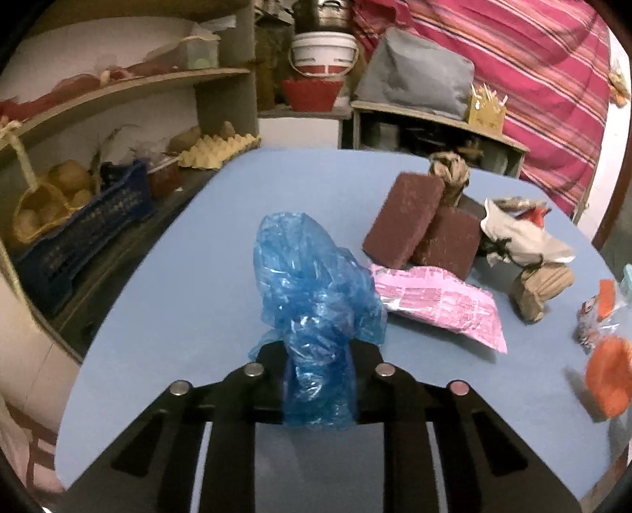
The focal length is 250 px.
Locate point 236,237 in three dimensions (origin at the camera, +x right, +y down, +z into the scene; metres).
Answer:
(-0.083, -0.020, 0.250)

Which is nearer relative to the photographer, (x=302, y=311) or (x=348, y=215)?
(x=302, y=311)

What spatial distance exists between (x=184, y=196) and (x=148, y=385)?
0.513 meters

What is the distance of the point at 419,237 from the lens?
18.5 centimetres

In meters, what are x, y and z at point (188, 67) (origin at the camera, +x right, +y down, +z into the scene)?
(-0.359, -0.530, 0.467)

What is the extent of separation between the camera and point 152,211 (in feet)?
1.477

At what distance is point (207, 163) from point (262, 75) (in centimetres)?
50.4

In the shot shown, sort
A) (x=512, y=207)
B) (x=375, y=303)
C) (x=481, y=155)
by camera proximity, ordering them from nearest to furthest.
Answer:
(x=375, y=303) → (x=512, y=207) → (x=481, y=155)

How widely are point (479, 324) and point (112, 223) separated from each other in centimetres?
54.8

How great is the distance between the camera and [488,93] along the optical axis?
0.652 m

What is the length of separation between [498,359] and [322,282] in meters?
0.151

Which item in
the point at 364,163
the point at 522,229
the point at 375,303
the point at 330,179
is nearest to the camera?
the point at 375,303

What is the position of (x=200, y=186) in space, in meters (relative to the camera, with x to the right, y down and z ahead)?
(-0.300, -0.183, 0.576)

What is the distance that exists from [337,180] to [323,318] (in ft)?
0.934

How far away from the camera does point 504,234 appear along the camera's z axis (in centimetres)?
15.8

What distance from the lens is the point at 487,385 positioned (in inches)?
4.82

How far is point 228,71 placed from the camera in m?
0.544

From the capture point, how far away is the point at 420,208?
7.30 inches

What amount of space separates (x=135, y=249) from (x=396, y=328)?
47.7 centimetres

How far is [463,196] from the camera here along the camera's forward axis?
22.2 centimetres

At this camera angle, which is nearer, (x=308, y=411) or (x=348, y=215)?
(x=308, y=411)

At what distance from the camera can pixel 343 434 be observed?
111mm
